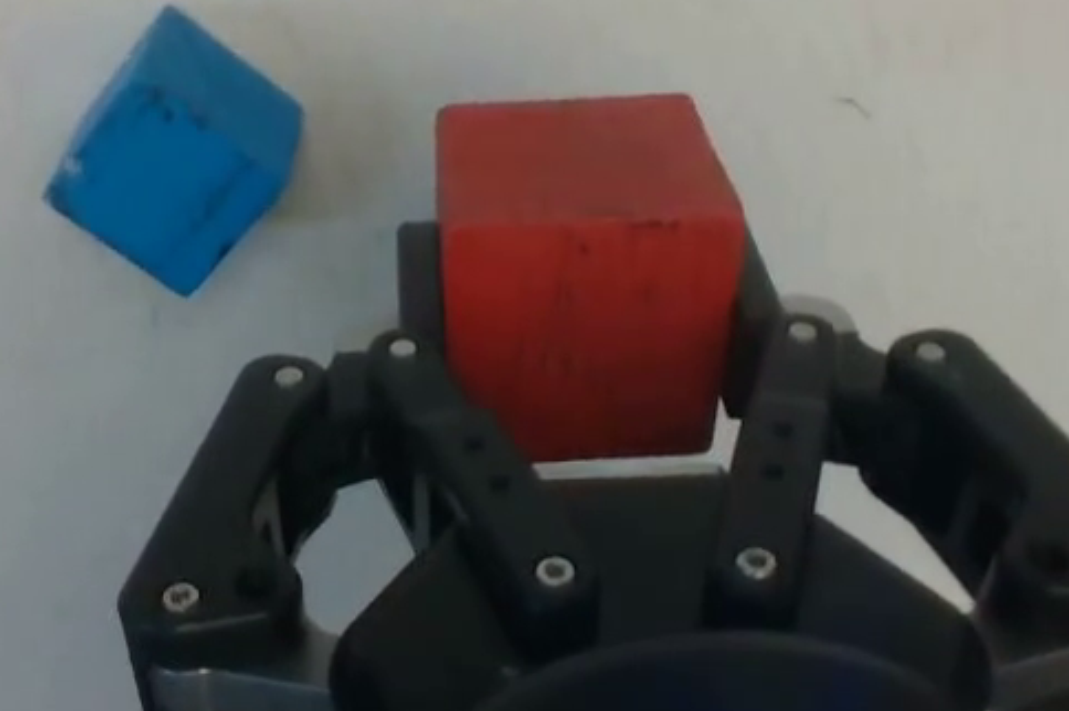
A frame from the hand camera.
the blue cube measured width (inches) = 2.0
